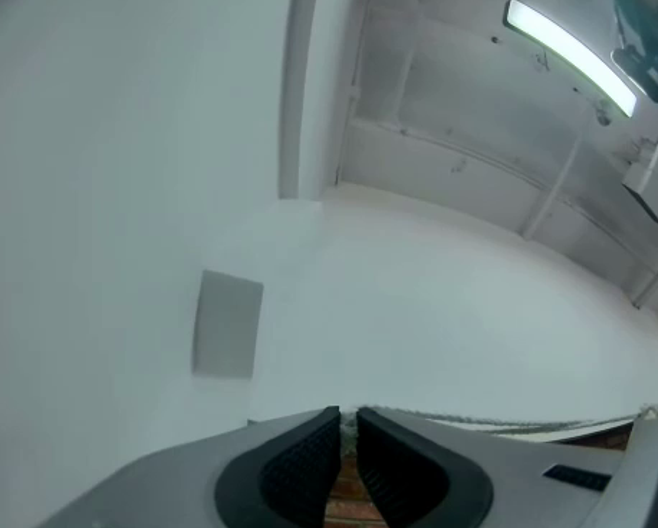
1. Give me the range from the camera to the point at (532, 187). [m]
Approximately 1.362 meters.
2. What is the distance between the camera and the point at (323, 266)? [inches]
The depth is 33.7 inches.
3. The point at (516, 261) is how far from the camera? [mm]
Its depth is about 1185 millimeters.
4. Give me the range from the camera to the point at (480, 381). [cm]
It's about 51.6 centimeters away.
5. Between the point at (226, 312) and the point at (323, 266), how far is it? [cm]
Looks like 47.4 centimeters.
